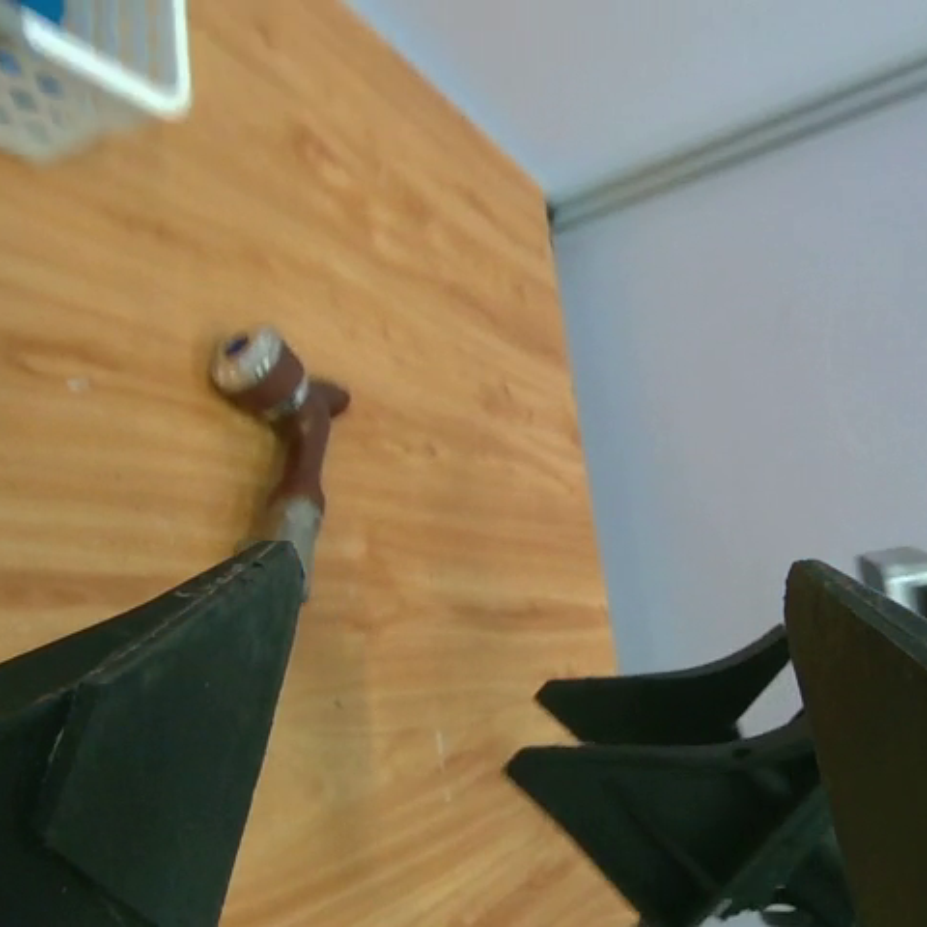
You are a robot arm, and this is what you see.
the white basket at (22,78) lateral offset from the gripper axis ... Left 19 cm
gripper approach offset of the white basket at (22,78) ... 21 cm
